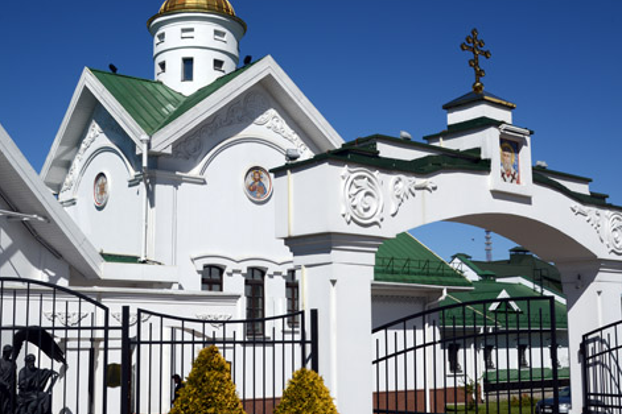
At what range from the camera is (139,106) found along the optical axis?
23741mm

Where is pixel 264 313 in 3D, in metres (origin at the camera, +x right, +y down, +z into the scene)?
(-1.31, 3.00, 23.40)

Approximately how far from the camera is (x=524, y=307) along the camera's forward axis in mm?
33474

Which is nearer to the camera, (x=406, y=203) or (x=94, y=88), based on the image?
(x=406, y=203)

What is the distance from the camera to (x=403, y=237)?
1121 inches

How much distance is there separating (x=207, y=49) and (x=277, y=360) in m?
10.9

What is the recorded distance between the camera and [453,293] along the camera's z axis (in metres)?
30.8

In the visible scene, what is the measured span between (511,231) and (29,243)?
1144 centimetres

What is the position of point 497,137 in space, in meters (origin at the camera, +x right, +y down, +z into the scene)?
(2.52, -0.94, 11.33)

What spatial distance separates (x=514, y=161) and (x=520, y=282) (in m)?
31.0

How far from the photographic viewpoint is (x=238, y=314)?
21.2m

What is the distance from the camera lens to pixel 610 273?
13288 millimetres

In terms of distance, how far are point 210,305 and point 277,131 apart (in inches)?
281

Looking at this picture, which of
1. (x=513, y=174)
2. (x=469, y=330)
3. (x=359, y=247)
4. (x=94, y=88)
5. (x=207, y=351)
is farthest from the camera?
(x=469, y=330)

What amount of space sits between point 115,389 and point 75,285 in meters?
3.27

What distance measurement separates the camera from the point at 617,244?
13.4m

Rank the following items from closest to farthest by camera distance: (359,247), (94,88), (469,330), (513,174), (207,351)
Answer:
(207,351), (359,247), (513,174), (94,88), (469,330)

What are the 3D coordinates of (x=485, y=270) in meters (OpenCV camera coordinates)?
(9.14, 3.36, 43.93)

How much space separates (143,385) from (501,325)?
54.1ft

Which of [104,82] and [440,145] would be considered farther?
[104,82]

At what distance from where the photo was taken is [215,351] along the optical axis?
8030 millimetres

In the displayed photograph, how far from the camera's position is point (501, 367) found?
3342 centimetres

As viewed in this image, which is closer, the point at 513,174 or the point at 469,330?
the point at 513,174
